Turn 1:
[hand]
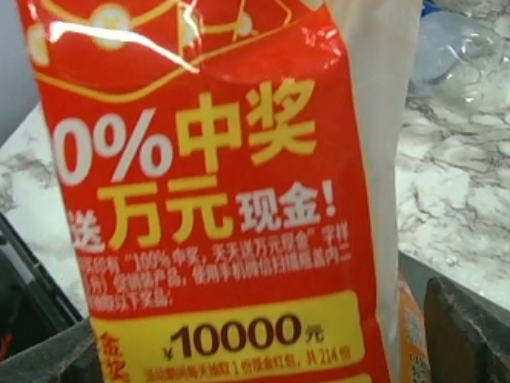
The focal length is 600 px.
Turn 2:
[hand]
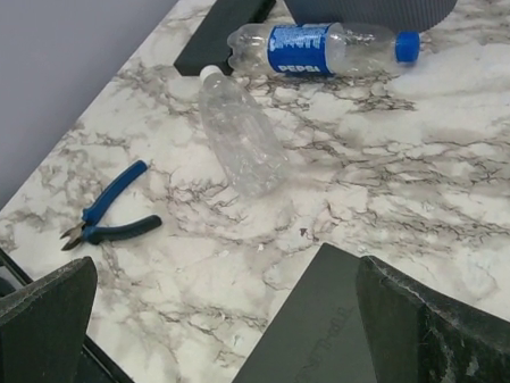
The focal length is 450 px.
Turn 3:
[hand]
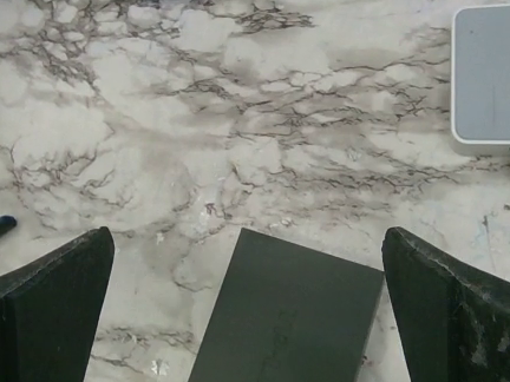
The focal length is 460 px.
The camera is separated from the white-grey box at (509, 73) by 29.5 cm.
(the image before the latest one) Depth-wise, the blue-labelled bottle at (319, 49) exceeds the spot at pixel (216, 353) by 10.8 cm.
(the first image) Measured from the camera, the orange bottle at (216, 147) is 7.7 cm away.
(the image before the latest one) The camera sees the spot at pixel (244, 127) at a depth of 55.8 cm.
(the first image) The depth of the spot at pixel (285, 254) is 7.9 cm.
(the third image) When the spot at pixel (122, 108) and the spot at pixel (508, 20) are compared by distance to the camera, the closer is the spot at pixel (508, 20).
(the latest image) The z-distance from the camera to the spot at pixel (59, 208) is 39.9 cm.
